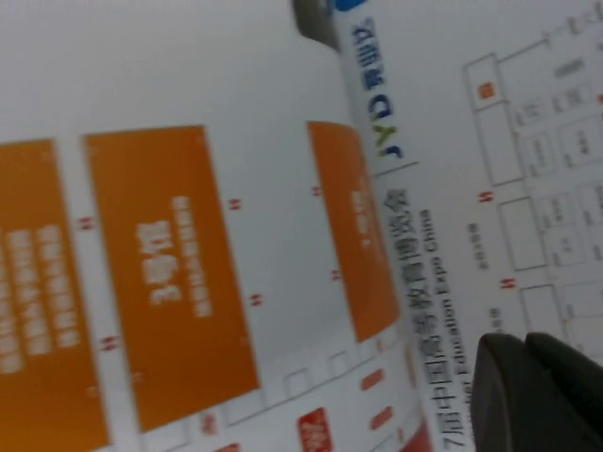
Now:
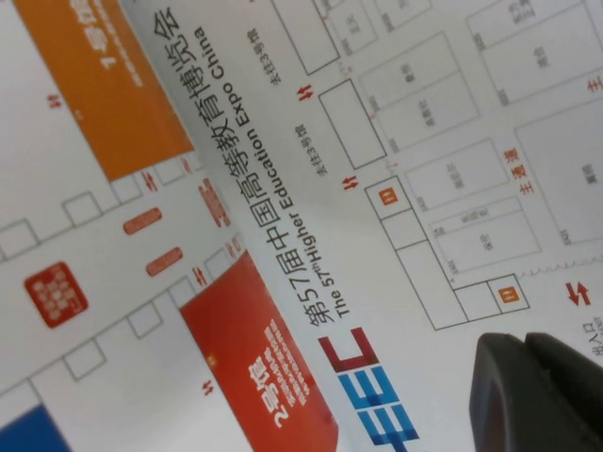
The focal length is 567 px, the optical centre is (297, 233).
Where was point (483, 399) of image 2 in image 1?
on the gripper
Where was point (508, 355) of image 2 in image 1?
on the gripper
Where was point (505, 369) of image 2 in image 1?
on the gripper
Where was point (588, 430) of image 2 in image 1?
on the gripper
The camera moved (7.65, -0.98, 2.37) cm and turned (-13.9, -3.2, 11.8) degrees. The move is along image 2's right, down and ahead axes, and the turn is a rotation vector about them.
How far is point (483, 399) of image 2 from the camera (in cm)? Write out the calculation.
Same point in image 1: it moves with the camera, so can't triangulate
Estimated depth ≈ 10.5 cm
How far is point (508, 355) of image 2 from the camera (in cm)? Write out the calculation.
Same point in image 1: it moves with the camera, so can't triangulate
Estimated depth ≈ 9.9 cm
